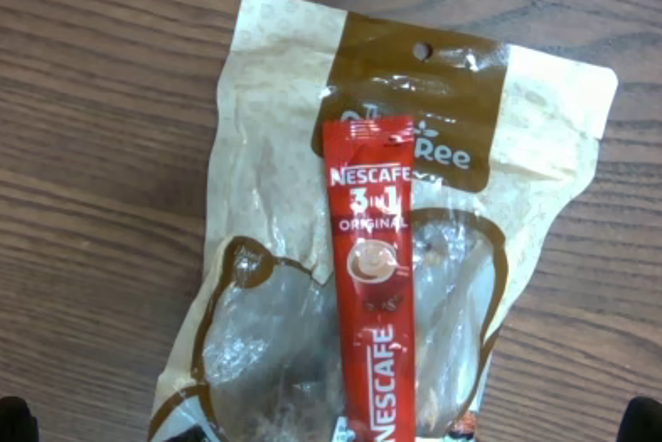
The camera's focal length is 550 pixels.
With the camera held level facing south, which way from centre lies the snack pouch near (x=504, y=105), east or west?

west

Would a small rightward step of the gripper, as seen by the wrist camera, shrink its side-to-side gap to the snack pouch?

yes

